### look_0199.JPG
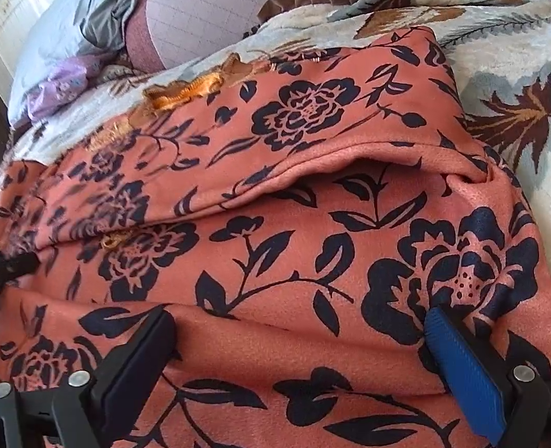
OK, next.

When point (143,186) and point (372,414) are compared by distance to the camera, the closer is point (372,414).
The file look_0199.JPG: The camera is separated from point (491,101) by 16 cm.
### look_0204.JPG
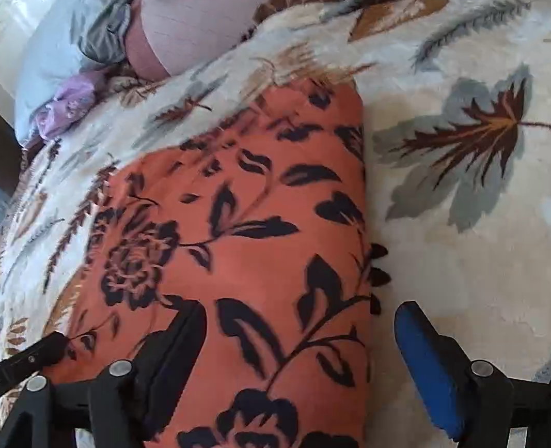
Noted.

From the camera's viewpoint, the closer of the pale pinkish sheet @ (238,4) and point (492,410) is point (492,410).
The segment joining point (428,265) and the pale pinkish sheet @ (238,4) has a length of 52 cm.
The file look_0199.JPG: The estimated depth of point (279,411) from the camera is 9 cm.
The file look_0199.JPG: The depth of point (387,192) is 14 cm.
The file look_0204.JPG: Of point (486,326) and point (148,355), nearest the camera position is point (148,355).
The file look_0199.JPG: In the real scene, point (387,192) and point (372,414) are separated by 10 cm, point to point.
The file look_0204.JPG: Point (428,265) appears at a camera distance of 16 cm.
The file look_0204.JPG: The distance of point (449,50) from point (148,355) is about 34 cm.
